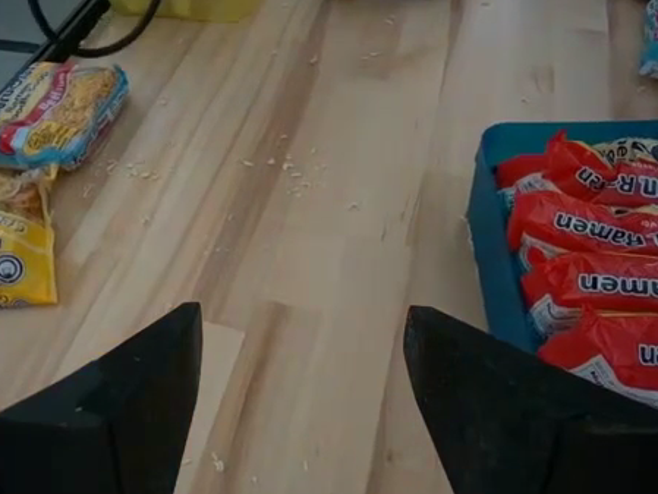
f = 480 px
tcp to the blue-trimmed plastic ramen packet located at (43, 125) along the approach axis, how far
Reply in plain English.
That'd be 31.0 centimetres.
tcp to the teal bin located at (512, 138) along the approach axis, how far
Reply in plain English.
That'd be 20.8 centimetres.
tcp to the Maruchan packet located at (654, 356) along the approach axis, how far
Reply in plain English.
That'd be 5.1 centimetres.
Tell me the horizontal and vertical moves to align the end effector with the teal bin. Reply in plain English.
Jog 14.5 centimetres right and 1.7 centimetres up.
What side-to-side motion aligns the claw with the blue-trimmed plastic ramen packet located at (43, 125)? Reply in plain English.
Roughly 19.8 centimetres left for the blue-trimmed plastic ramen packet located at (43, 125).
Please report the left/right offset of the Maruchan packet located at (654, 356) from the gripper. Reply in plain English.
That's 13.1 centimetres right.
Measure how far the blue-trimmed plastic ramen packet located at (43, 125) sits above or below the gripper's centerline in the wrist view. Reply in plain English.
Looks like 1.5 centimetres up.
